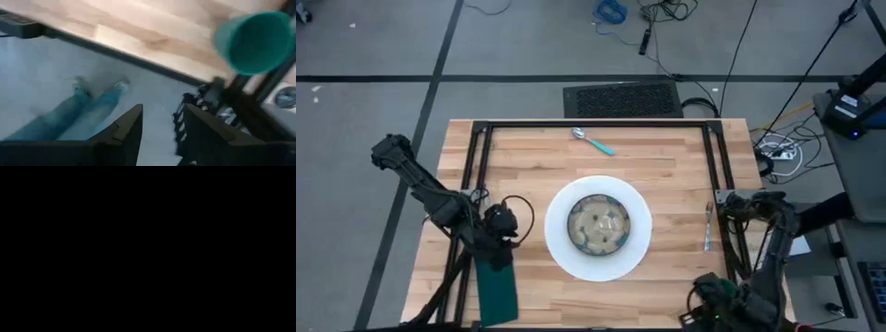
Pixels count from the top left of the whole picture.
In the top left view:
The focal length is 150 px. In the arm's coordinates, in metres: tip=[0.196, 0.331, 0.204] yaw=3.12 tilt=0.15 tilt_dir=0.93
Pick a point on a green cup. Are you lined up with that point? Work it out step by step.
Green cup: pixel (252, 42)
Spot straight below the gripper: (163, 44)
Offset right in the image: about 0.160 m
Offset up in the image: about 0.009 m
Image right, in the arm's axes = (cos(yaw), sin(yaw)) = (cos(3.12), sin(3.12)) = (-1.000, 0.022)
Image up, in the arm's axes = (-sin(yaw), cos(yaw)) = (-0.022, -1.000)
Move = offset right * image right + offset up * image up = 0.160 * (-1.000, 0.022) + 0.009 * (-0.022, -1.000) = (-0.160, -0.005) m
New position = tip + move = (0.196, 0.331) + (-0.160, -0.005) = (0.036, 0.326) m
Length of the move = sqrt((-0.160)^2 + (-0.005)^2) = 0.160 m
Lined up (within 0.02 m)? 0.160 >= 0.02, so no
